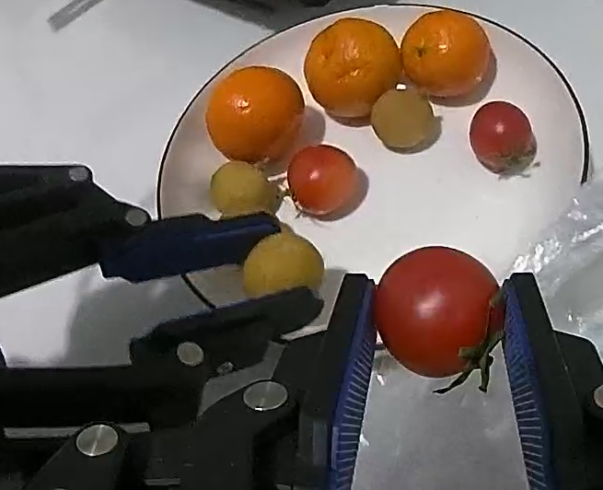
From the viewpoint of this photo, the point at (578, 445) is 71 mm away.
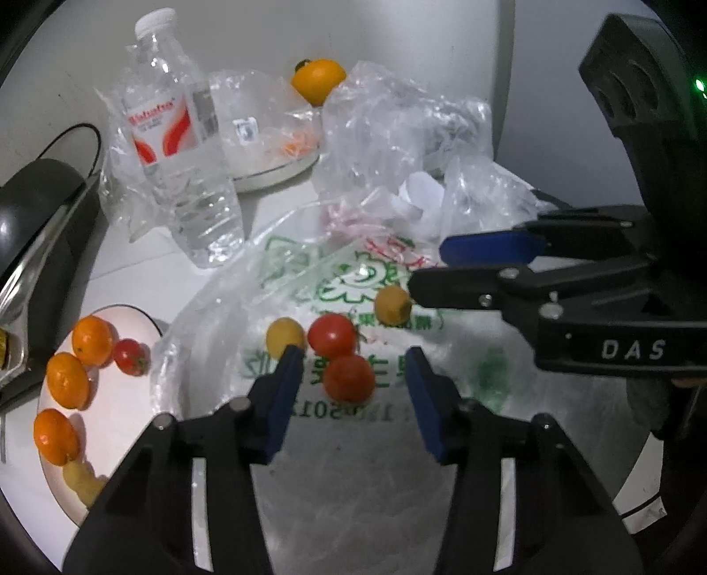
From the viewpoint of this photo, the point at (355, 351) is 158 mm away.
